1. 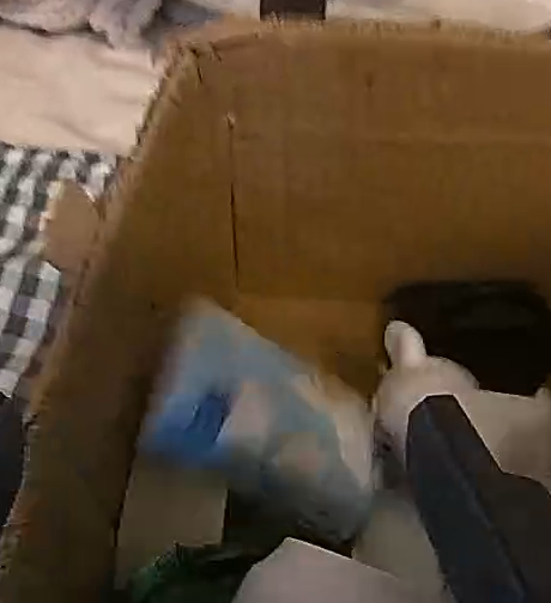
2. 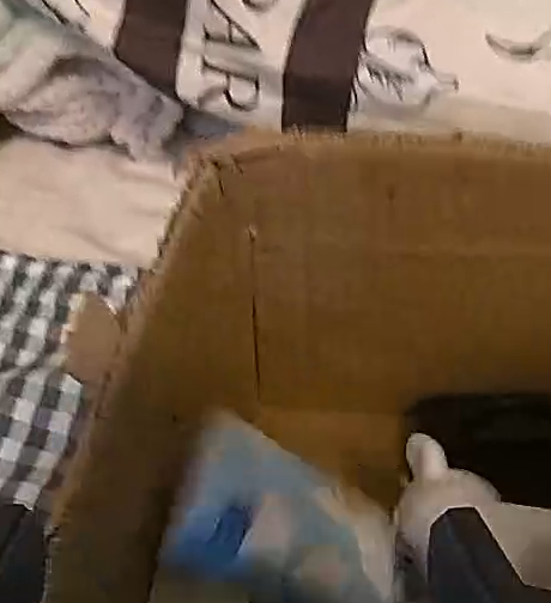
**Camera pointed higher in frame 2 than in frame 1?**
yes

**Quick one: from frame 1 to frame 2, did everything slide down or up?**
down

